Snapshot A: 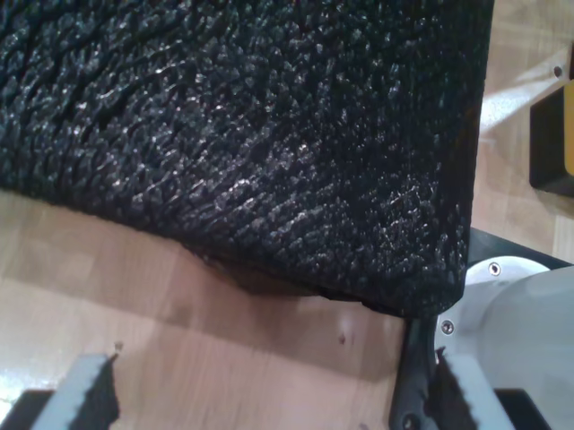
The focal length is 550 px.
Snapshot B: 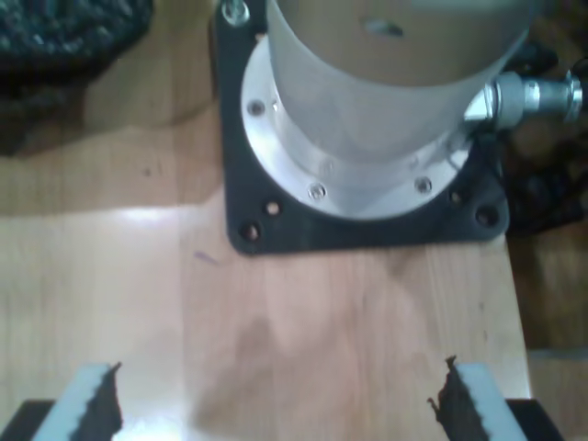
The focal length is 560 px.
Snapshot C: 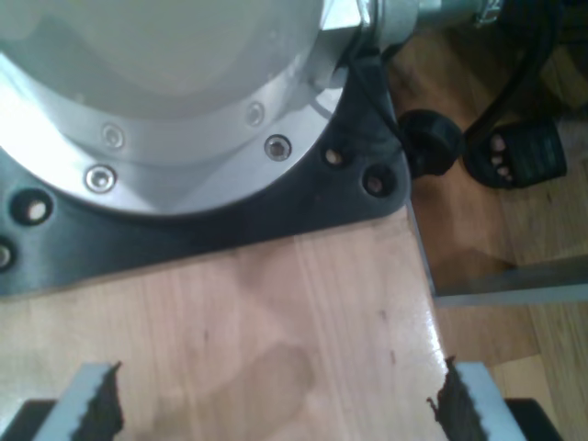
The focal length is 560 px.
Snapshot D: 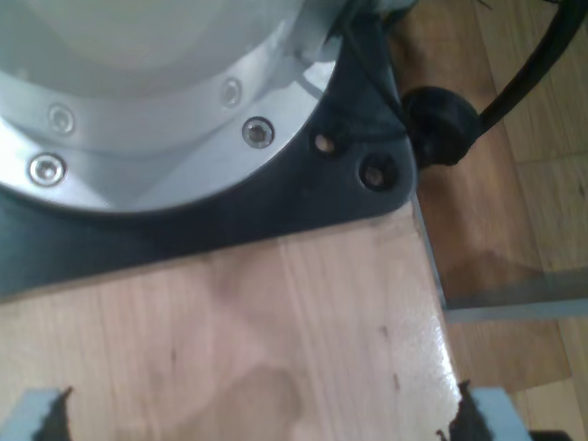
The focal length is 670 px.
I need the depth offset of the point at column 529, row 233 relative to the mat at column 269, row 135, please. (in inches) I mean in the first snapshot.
about 5.7 inches
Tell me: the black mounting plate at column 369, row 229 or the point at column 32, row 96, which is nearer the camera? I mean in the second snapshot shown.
the point at column 32, row 96
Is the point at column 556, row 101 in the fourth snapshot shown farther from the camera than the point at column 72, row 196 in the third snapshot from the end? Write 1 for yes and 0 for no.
1
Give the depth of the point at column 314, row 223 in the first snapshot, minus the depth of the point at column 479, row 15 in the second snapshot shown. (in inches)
4.0 inches
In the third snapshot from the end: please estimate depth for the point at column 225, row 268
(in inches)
about 11.4 inches
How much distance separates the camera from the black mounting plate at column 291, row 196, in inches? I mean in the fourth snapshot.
about 7.5 inches
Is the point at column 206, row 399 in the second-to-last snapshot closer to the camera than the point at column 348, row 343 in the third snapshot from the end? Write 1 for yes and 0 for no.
1
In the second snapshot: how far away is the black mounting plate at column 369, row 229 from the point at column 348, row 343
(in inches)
about 2.4 inches
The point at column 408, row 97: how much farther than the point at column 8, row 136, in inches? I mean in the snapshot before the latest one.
about 39.5 inches
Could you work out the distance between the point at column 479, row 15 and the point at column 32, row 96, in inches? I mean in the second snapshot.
about 7.1 inches
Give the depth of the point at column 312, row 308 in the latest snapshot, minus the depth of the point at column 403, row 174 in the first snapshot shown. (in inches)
-2.9 inches
